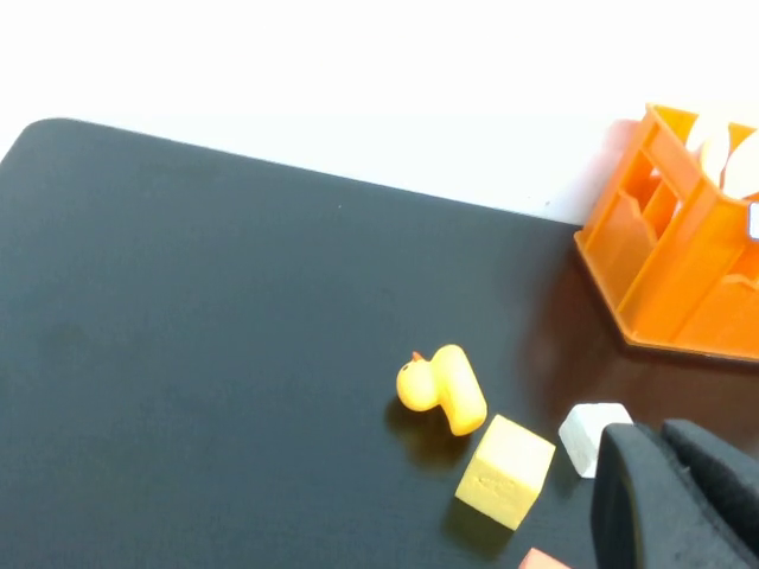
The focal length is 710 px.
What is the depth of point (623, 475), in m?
0.10
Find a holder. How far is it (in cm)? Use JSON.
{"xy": [676, 273], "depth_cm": 49.7}
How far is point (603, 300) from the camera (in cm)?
58.4
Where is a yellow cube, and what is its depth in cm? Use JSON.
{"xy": [508, 468], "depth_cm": 36.9}
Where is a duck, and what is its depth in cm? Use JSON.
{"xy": [441, 387], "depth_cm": 41.2}
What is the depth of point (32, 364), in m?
0.39
